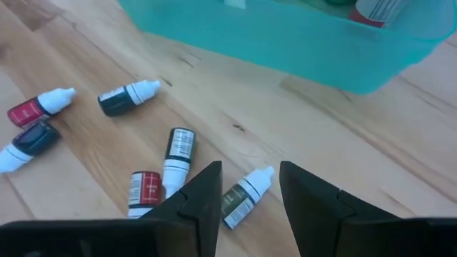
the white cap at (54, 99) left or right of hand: left
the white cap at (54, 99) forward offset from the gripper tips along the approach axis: 0.086 m
